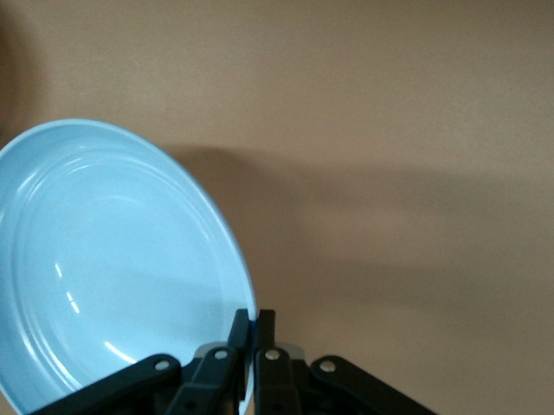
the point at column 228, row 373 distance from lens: 10.6 centimetres
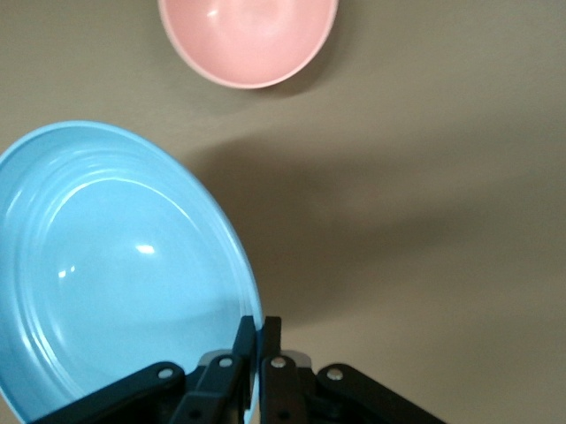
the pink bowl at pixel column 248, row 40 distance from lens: 30.1 centimetres
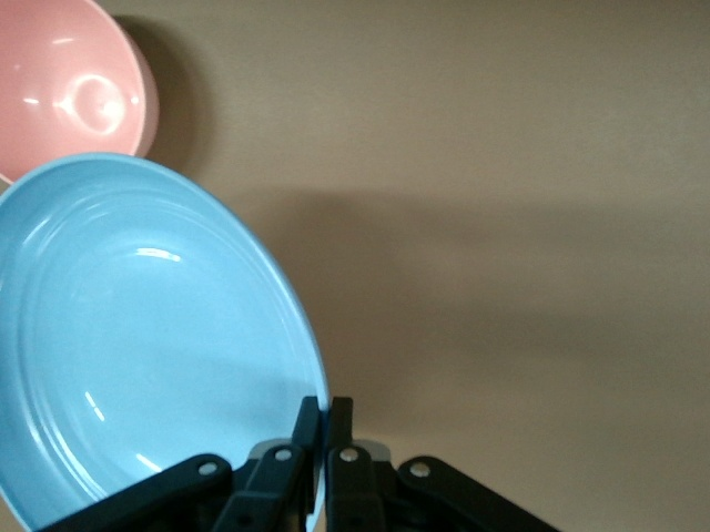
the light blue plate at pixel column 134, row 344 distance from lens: 18.6 centimetres
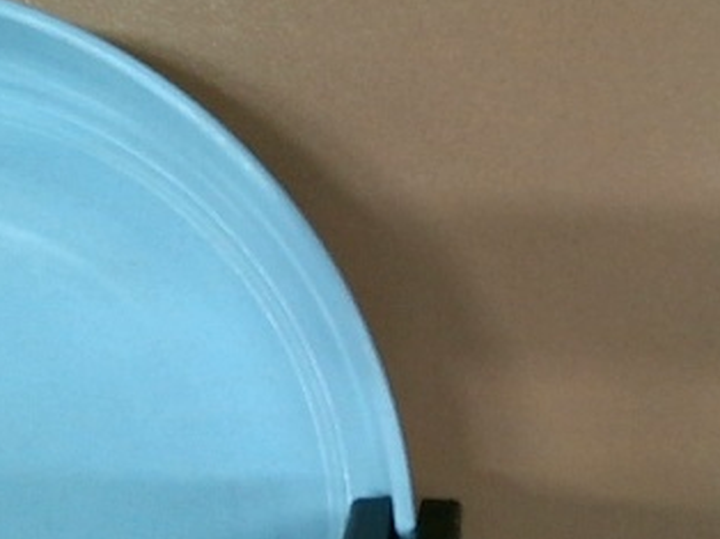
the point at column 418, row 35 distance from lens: 16.6 centimetres
